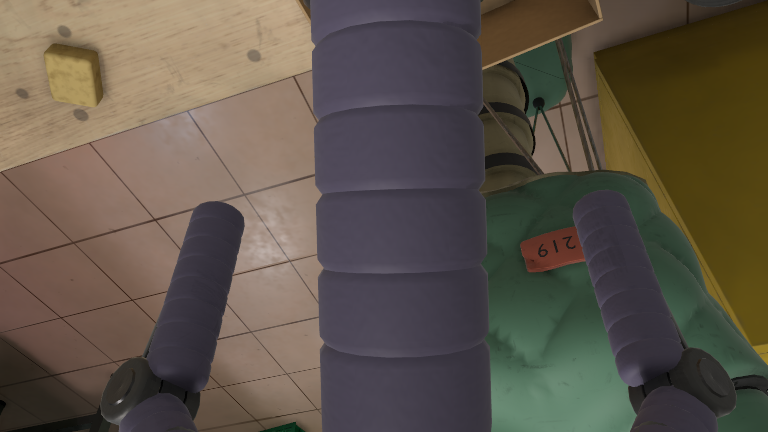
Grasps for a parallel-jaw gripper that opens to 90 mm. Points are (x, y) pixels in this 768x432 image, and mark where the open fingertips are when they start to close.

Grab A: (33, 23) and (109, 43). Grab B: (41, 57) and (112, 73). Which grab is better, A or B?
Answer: B

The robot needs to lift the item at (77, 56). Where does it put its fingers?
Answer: [[42, 65], [113, 77]]

